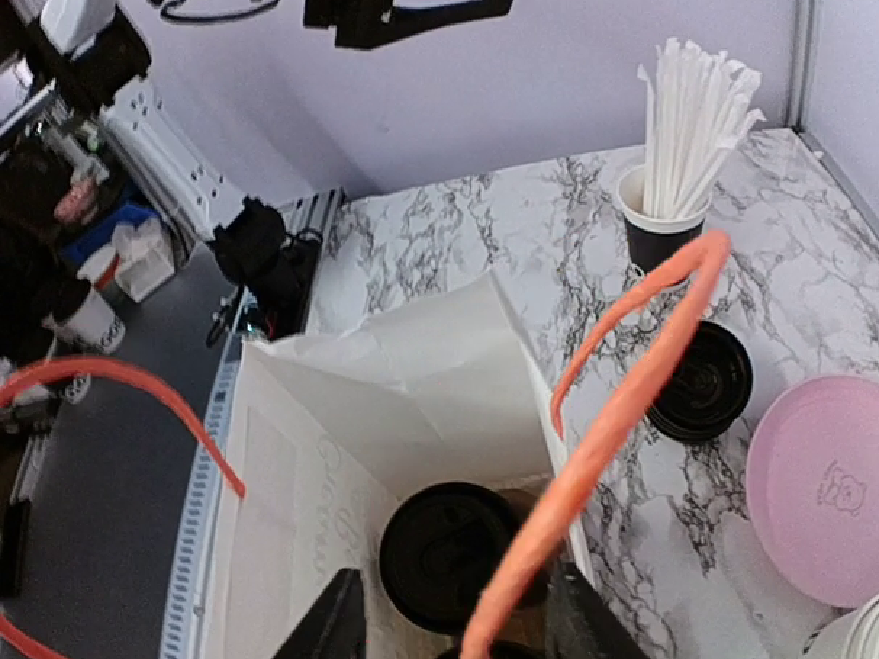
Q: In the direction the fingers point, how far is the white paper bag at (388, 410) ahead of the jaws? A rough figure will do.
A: Still 0.14 m.
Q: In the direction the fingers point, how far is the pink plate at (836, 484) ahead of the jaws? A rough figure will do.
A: Still 0.17 m.
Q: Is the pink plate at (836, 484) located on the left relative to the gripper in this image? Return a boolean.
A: false
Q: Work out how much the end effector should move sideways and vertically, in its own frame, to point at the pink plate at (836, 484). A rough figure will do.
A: In the gripper frame, pointing the fingers straight at the pink plate at (836, 484) calls for a shift of 0.31 m right and 0.16 m down.
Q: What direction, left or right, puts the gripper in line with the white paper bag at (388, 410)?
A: Should be left.
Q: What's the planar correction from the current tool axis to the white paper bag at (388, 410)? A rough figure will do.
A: The gripper should go 0.03 m left and 0.05 m down.
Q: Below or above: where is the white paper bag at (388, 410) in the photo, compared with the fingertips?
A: In the photo, the white paper bag at (388, 410) is above the fingertips.
